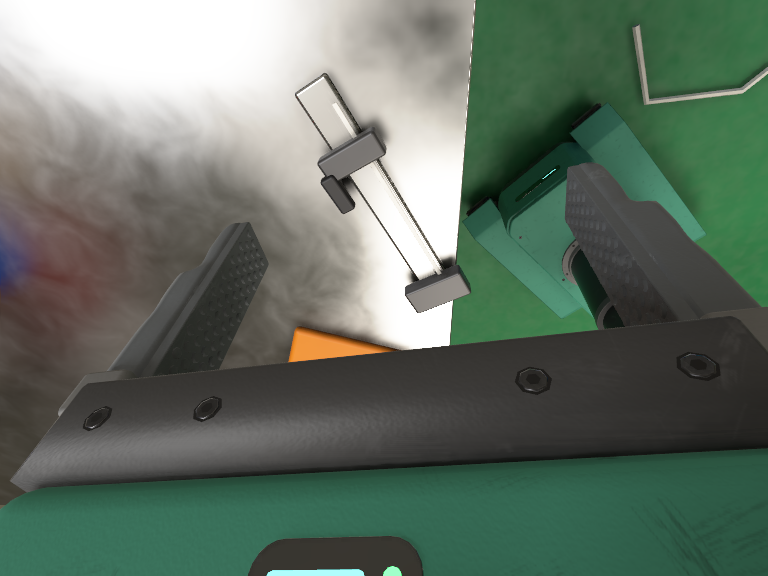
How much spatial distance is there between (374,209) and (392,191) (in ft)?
0.078

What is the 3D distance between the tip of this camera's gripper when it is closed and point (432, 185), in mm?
223

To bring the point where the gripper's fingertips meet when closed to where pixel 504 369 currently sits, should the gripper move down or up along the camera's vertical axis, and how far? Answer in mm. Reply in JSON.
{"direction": "down", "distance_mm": 36}

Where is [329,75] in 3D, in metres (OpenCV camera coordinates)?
(-0.041, -0.158, 0.312)

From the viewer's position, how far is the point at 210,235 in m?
0.407

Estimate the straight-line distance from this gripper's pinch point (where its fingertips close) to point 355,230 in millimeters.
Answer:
247

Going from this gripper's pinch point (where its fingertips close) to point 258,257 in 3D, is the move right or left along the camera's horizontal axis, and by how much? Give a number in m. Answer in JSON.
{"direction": "left", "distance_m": 0.054}

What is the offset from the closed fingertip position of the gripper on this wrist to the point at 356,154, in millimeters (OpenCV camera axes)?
(-28, -80, 176)

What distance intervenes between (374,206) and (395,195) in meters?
0.021

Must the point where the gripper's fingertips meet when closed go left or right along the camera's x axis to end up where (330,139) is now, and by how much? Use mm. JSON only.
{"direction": "left", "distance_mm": 49}

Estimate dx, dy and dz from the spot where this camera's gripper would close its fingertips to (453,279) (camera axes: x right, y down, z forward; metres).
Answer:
(0.059, 0.016, 0.245)

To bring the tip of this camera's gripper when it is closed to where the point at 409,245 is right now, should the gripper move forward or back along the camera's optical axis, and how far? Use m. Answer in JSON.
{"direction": "forward", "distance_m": 0.240}

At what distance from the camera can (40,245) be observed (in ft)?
1.402

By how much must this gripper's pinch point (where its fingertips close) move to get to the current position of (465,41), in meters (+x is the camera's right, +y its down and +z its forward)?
(0.050, -0.148, 0.142)

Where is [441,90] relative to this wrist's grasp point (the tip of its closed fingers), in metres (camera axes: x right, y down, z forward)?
(0.036, -0.124, 0.163)

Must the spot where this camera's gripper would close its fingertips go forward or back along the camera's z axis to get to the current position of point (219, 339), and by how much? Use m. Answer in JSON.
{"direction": "back", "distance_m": 0.025}

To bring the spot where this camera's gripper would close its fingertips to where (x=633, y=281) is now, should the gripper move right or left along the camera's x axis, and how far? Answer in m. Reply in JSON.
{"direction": "right", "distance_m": 0.049}

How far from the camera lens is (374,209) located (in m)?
0.370

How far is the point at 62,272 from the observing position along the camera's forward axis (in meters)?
0.448

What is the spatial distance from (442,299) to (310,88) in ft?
0.720
